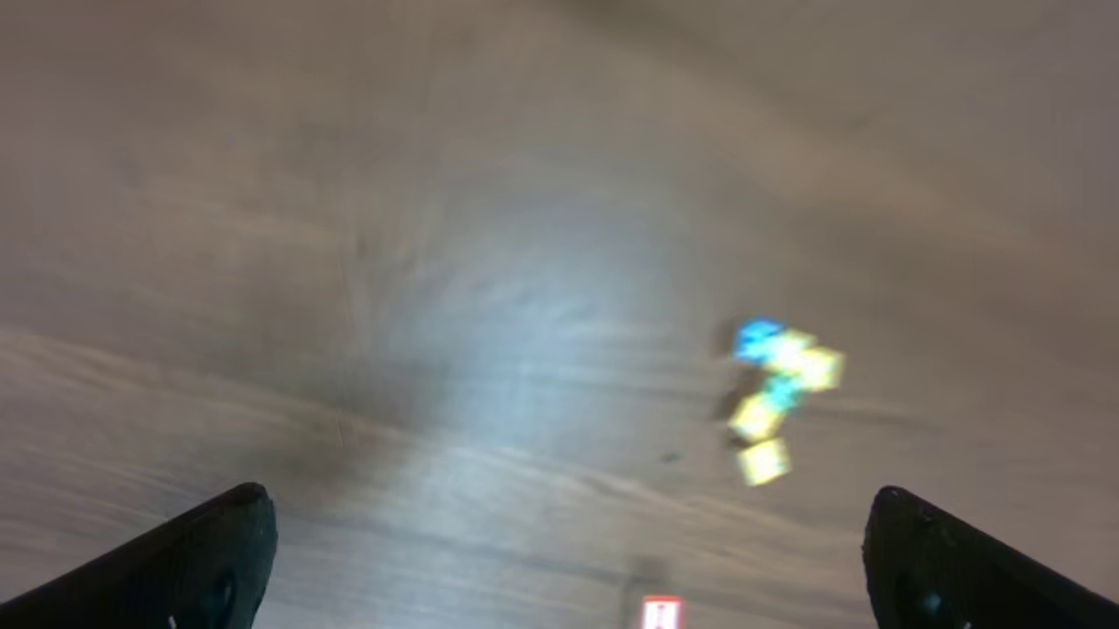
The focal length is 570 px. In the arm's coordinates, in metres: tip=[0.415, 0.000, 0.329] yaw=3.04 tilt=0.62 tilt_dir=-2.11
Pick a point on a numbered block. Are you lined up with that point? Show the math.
Numbered block: pixel (763, 460)
Where the gripper would land if lowered vertically: (425, 403)
Error right in the picture ≈ 0.264 m
Error up in the picture ≈ -0.044 m
Picture right, in the arm's axes = (cos(yaw), sin(yaw)) = (cos(3.04), sin(3.04)) = (-0.995, 0.101)
Picture up, in the arm's axes = (-sin(yaw), cos(yaw)) = (-0.101, -0.995)
Move = error right × picture right + error up × picture up = 0.264 × (-0.995, 0.101) + (-0.044) × (-0.101, -0.995) = (-0.258, 0.070) m
Goal = tip + move = (0.415, 0.000) + (-0.258, 0.070) = (0.157, 0.070) m
Length of the move = √((-0.258)² + 0.070²) = 0.267 m
Lined up (within 0.02 m)? 0.267 ≥ 0.02, so no
